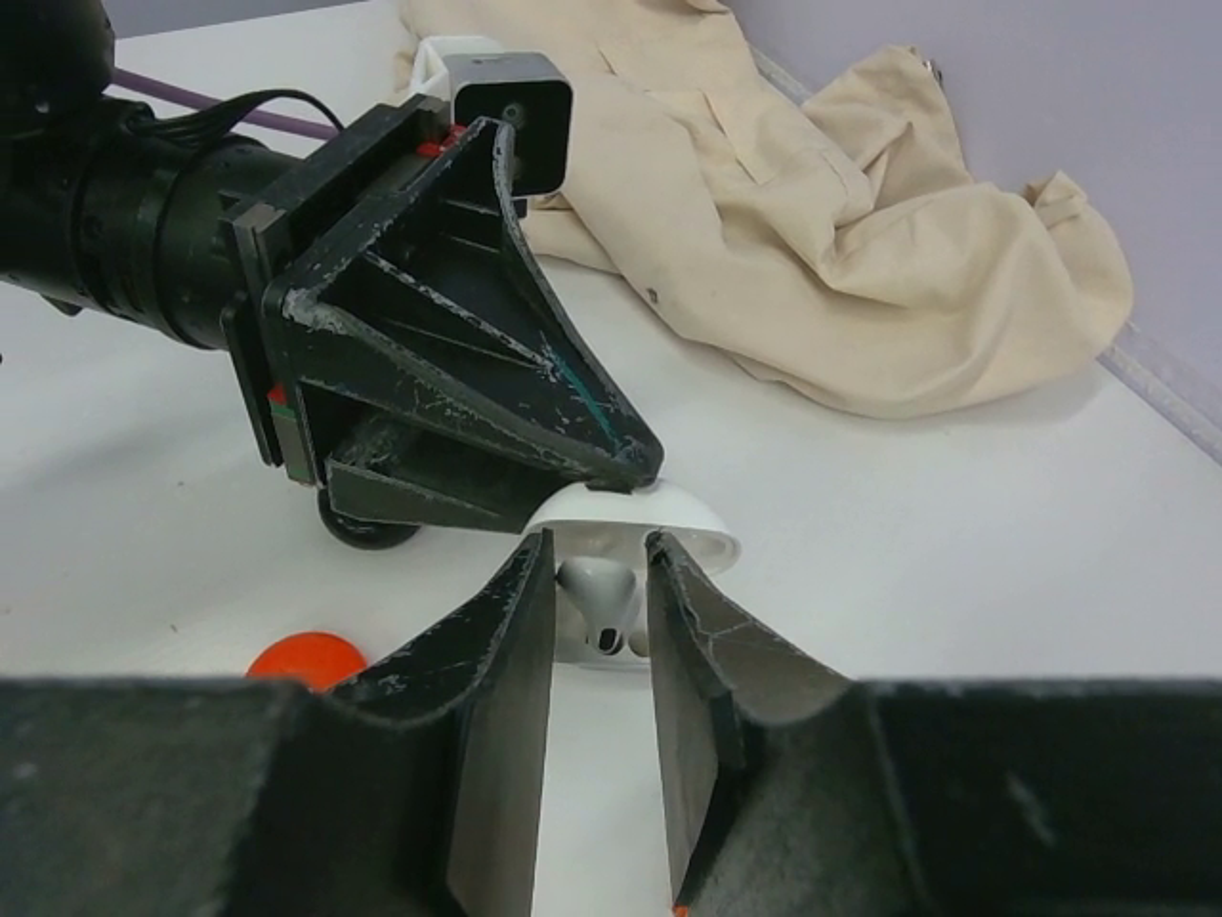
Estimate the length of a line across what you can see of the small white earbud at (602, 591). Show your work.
True size ≈ 1.9 cm
Edge pixels: (585, 557), (626, 637)
Size in pixels = √((626 - 585)² + (637 - 557)²) = 90 px
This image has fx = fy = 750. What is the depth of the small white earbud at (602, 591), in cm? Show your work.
Distance = focal length · true size / size in pixels = 750 · 1.9 / 90 = 15.8 cm
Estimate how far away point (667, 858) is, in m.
0.29
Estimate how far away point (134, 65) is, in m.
0.48
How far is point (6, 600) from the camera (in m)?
0.29
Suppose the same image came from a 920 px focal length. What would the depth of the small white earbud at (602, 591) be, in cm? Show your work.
Distance = focal length · true size / size in pixels = 920 · 1.9 / 90 = 19.4 cm
